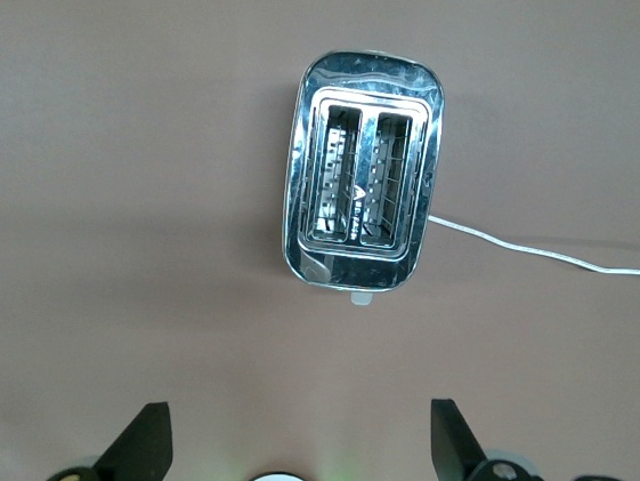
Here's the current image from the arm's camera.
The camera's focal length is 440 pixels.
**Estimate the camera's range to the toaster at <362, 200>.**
about 46.6 centimetres

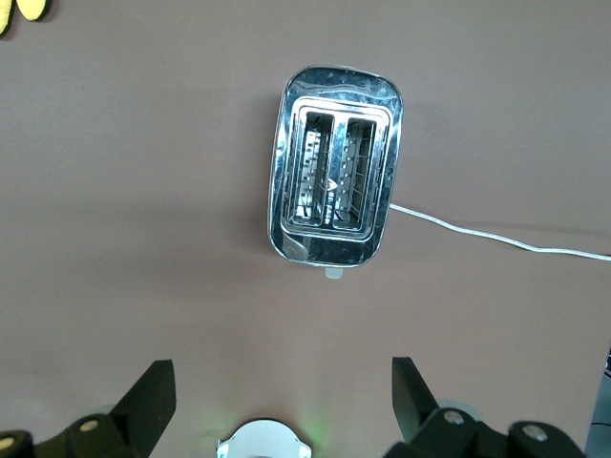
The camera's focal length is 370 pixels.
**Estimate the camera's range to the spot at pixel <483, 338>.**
about 71.6 centimetres

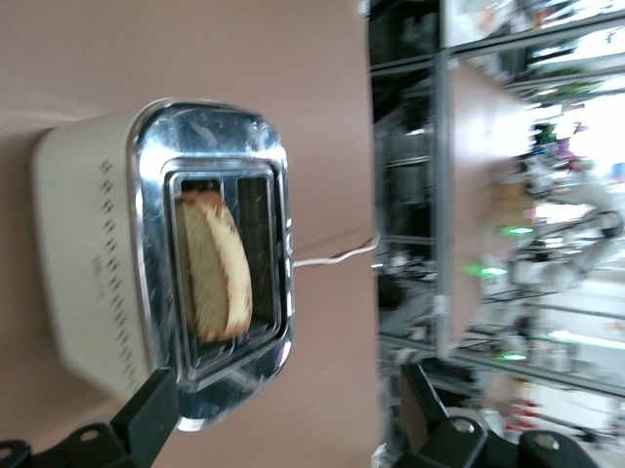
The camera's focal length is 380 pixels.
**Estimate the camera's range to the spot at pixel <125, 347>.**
about 26.9 centimetres

